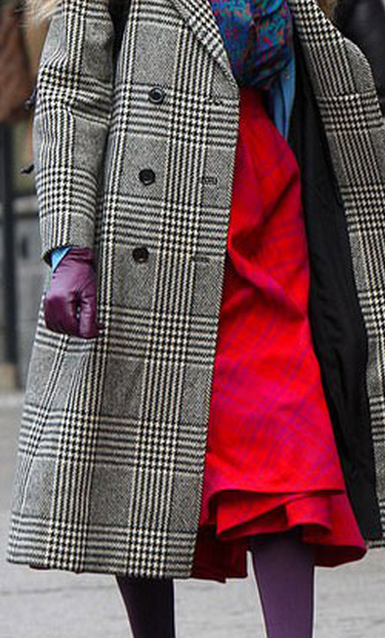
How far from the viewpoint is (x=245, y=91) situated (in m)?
8.18

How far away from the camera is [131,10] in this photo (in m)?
8.06

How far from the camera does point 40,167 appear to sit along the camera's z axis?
7.88 metres

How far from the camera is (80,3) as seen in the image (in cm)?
803

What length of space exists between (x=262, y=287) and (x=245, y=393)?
19 centimetres

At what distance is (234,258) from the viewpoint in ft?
26.2

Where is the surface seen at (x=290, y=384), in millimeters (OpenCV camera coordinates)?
(170, 114, 7857)

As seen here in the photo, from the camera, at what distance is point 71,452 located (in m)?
7.83

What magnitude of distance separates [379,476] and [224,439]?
300mm

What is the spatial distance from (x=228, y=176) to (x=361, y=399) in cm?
47

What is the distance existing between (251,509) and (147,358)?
339 mm

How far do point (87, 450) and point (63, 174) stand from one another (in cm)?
48

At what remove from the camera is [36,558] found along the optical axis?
25.6 feet

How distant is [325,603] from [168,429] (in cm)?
460

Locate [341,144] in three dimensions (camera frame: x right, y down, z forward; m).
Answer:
(0.27, -0.32, 8.17)

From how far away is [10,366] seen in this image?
28.7m

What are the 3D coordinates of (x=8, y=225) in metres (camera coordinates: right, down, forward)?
(-1.17, -0.59, 28.61)

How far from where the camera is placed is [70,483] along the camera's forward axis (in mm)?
7820
